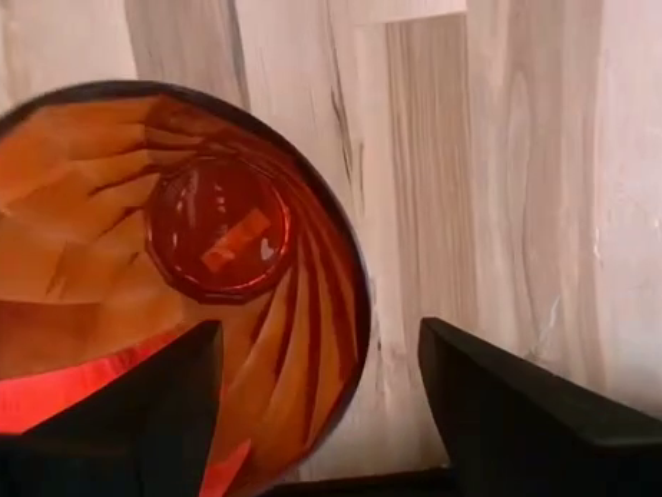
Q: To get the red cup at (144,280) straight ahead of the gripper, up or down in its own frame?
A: down
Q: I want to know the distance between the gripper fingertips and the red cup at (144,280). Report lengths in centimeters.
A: 11.6
